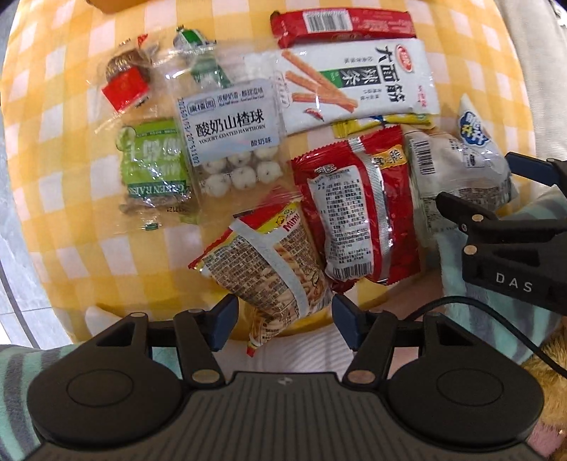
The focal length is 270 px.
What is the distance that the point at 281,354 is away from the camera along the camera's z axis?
0.652 ft

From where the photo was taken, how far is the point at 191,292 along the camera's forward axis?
195 millimetres

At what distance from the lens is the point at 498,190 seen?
0.15 metres

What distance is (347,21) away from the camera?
0.467 feet

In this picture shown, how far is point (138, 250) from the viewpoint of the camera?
0.18 m

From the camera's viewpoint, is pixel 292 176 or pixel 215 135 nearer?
pixel 215 135

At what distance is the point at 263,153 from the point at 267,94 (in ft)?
0.12

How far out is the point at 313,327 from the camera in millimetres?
212

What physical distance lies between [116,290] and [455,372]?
23.0 centimetres

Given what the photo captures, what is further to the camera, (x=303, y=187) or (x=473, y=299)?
(x=303, y=187)

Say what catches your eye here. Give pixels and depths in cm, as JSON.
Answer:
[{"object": "hawthorn ball bag", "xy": [230, 141], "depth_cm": 14.3}, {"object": "Mimi noodle pack", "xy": [273, 273], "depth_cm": 15.8}, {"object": "red bag", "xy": [358, 212], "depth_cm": 17.3}, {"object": "small red-wrapped sweet", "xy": [124, 82], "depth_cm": 12.1}, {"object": "green raisin pack", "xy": [152, 166], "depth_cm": 15.1}]

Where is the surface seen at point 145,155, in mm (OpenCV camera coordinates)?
(-90, -53, 148)

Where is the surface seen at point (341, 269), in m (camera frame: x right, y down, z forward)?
(0.041, 0.023, 0.188)

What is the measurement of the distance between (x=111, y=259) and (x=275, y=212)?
0.444ft

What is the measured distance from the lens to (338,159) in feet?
0.55

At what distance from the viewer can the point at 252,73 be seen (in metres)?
0.15

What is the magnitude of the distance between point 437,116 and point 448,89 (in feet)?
0.11
